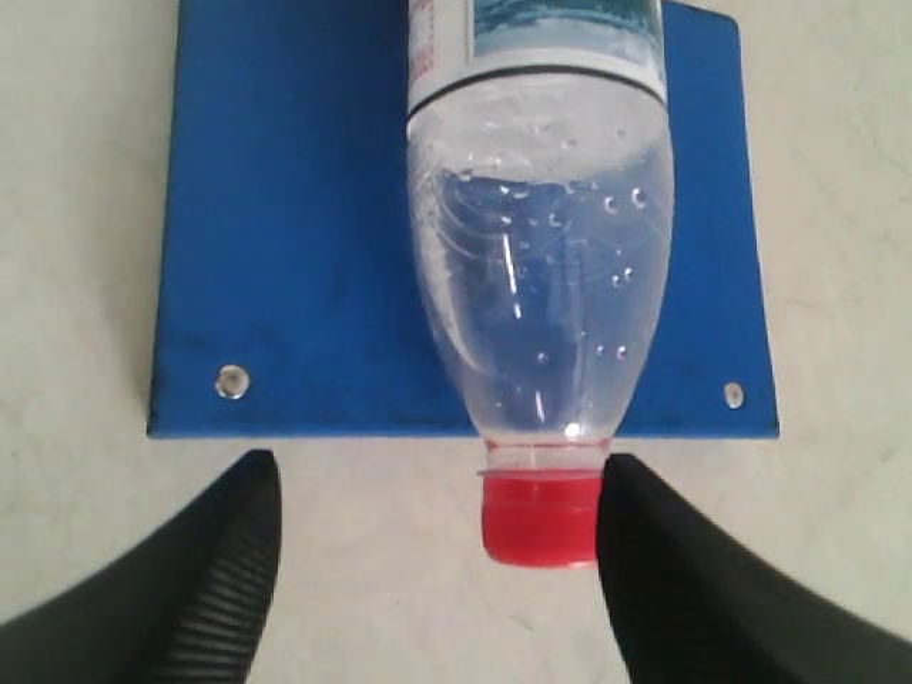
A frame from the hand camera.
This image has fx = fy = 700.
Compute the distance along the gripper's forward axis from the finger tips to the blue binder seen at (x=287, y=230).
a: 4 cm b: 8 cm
b
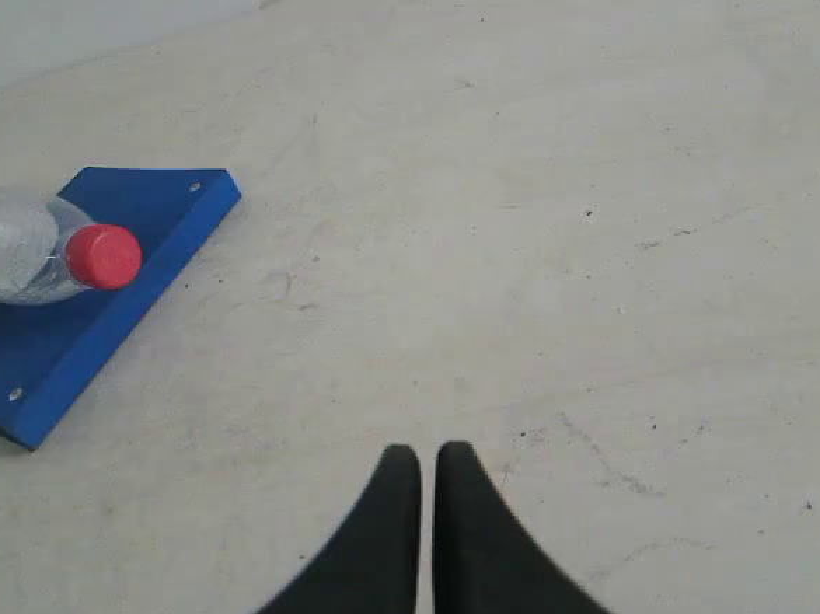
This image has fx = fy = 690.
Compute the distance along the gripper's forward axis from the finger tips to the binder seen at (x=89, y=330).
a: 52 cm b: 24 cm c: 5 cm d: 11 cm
b
